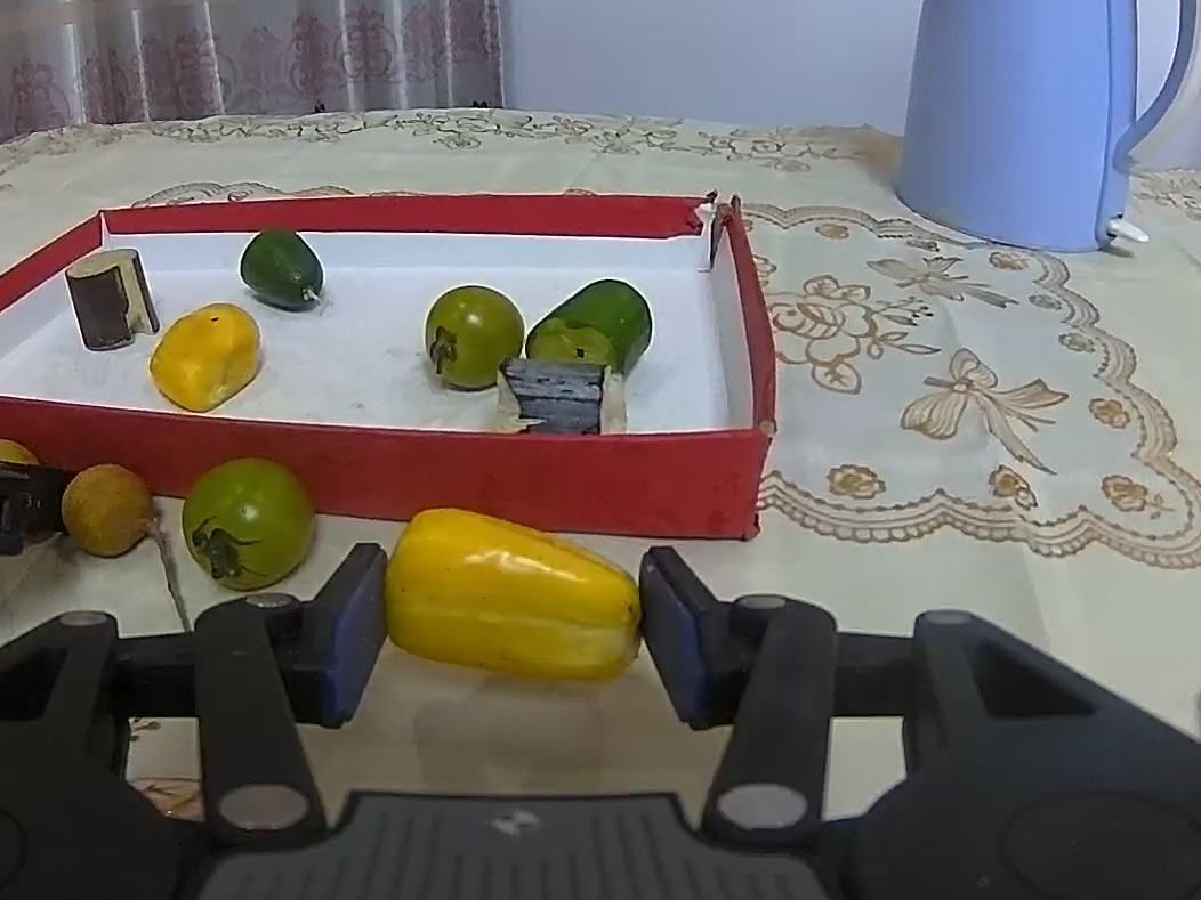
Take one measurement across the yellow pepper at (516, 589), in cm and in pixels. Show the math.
Real span ~ 2.3 cm
Edges: (499, 676), (529, 528)
Apparent span = sqrt((529 - 499)**2 + (676 - 528)**2) = 151 px
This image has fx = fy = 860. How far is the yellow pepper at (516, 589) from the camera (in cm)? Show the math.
Distance = focal length * real span / apparent span = 860 * 2.3 / 151 = 13.1 cm
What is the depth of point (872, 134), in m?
0.636
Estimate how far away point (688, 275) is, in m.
0.371
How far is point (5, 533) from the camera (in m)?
0.166
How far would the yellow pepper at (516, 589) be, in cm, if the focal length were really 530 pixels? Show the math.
Distance = focal length * real span / apparent span = 530 * 2.3 / 151 = 8.1 cm
